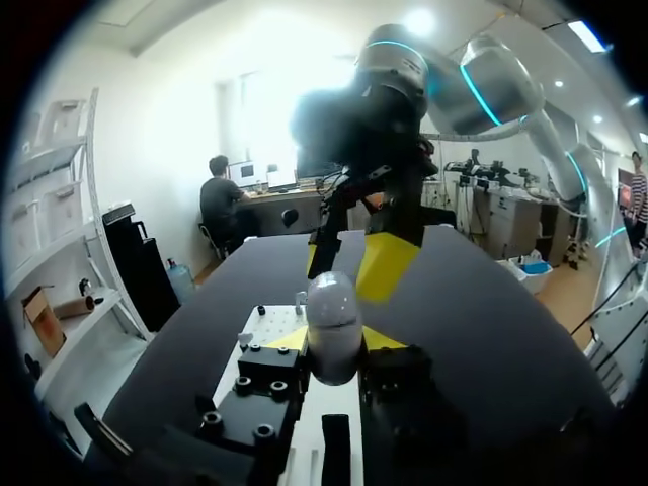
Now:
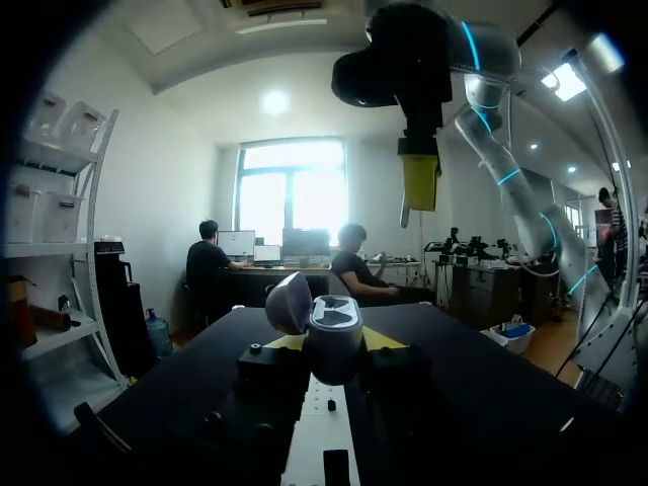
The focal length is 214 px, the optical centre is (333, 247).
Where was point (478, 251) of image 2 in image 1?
[500, 176]
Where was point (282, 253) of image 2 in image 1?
[297, 176]
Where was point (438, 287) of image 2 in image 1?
[459, 208]
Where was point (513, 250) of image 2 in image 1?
[535, 182]
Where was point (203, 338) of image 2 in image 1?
[213, 280]
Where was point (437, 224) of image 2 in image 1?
[457, 143]
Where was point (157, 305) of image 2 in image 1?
[176, 251]
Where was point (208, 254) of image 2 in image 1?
[220, 191]
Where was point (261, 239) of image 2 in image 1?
[274, 165]
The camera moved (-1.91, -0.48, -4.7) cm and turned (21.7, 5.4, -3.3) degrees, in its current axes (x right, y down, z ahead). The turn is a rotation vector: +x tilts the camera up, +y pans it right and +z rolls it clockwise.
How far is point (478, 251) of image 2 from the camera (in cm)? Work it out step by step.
In image 1: (500, 176)
Lens distortion: too large to triangulate
Depth by eye ≈ 171.1 cm
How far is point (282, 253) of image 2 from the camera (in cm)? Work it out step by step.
In image 1: (297, 176)
Lens distortion: small
Corrected for the turn = (297, 176) rotated by (-21.7, -5.4, 3.3) degrees = (280, 257)
Disparity in y = 257 - 253 = 4 px, too small to triangulate
Depth by eye ≈ 233.6 cm
